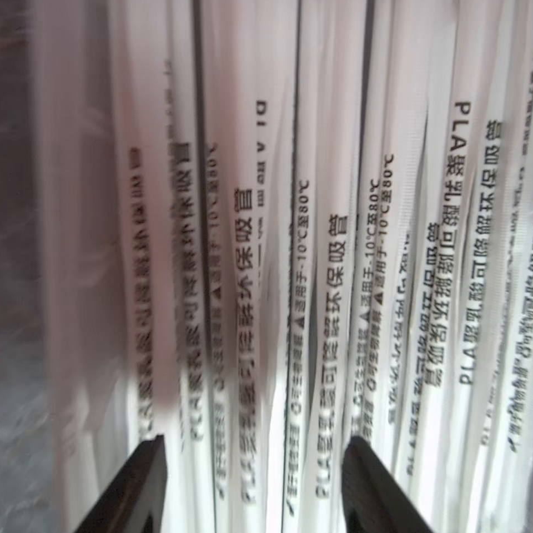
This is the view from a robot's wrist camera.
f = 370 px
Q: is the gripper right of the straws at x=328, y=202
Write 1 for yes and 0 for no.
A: 0
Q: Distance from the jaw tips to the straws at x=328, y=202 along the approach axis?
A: 5 cm
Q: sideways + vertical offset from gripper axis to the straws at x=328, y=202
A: 2 cm to the right and 5 cm up
